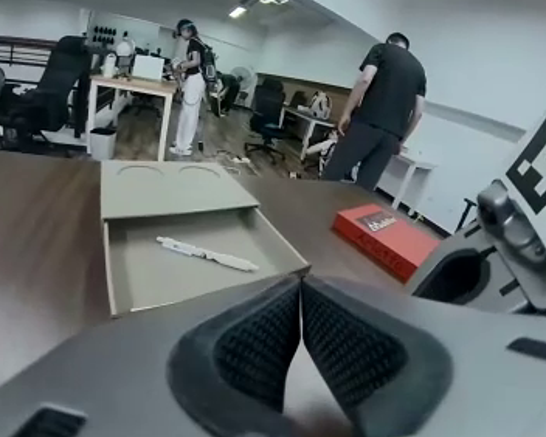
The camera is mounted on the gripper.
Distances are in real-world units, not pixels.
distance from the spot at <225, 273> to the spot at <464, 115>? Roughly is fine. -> 2994 mm
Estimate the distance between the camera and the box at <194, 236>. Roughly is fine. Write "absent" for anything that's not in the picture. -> 346 mm
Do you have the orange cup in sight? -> no
